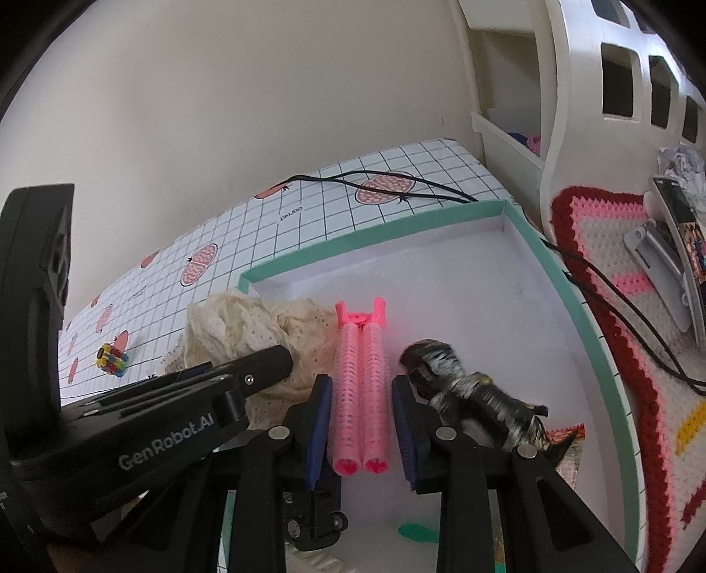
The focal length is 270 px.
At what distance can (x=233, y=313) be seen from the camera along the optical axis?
5.81 inches

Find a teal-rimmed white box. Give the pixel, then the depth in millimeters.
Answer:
(375, 238), 206 millimeters

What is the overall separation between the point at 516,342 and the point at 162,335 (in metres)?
0.355

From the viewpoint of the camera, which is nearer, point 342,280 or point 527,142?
point 342,280

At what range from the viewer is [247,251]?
29.1cm

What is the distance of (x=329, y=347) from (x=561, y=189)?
0.738ft

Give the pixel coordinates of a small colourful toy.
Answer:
(113,359)

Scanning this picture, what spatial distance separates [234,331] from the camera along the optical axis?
0.465 ft

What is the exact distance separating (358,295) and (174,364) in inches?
6.62

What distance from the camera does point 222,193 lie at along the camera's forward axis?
42.9cm

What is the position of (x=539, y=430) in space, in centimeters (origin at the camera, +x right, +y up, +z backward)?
(7.6, -5.0, -8.7)

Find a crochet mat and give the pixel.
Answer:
(618, 282)

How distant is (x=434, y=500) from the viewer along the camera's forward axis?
116 millimetres

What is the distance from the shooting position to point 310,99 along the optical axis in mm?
320

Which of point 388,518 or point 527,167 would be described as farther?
point 527,167

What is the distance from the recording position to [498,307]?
0.163 meters

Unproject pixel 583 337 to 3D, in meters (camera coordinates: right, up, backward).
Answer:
(0.132, -0.016, -0.117)

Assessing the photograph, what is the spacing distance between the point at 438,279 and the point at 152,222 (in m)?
0.580

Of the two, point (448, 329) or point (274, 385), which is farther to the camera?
point (448, 329)

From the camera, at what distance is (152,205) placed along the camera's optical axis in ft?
1.332
